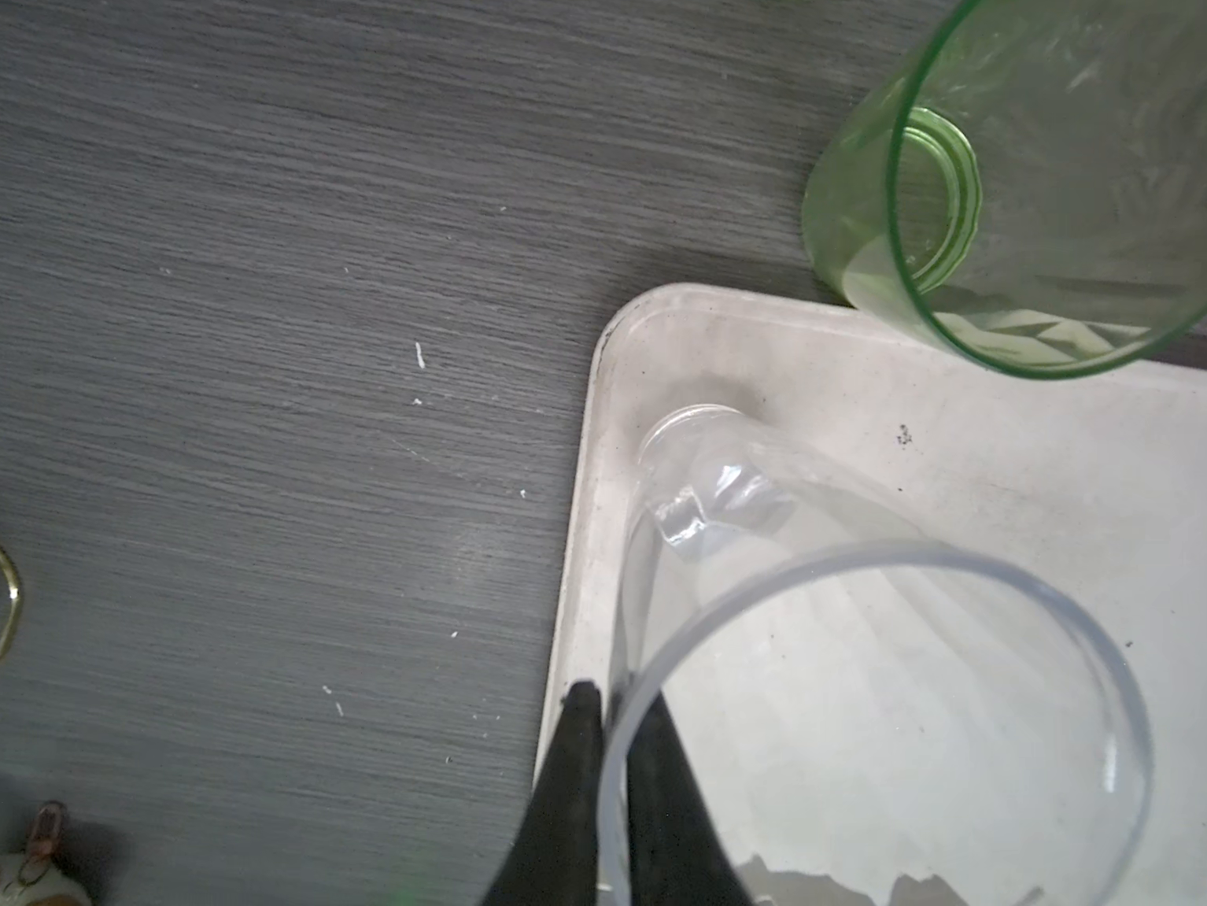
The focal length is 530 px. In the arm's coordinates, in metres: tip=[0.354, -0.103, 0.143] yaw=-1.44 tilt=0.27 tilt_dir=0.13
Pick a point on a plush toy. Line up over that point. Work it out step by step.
Plush toy: pixel (27, 878)
Going straight down, the gripper lands at: (604, 487)
Offset right in the picture ≈ -0.280 m
Offset up in the picture ≈ -0.185 m
Picture right, in the arm's axes = (cos(yaw), sin(yaw)) = (cos(-1.44), sin(-1.44)) = (0.130, -0.991)
Picture up, in the arm's axes = (-sin(yaw), cos(yaw)) = (0.991, 0.130)
Move = offset right × picture right + offset up × picture up = -0.280 × (0.130, -0.991) + (-0.185) × (0.991, 0.130) = (-0.220, 0.253) m
Target = tip + move = (0.354, -0.103) + (-0.220, 0.253) = (0.134, 0.150) m
Length of the move = √((-0.220)² + 0.253²) = 0.335 m
Lined up before the move (within 0.02 m)? 0.335 ≥ 0.02, so no
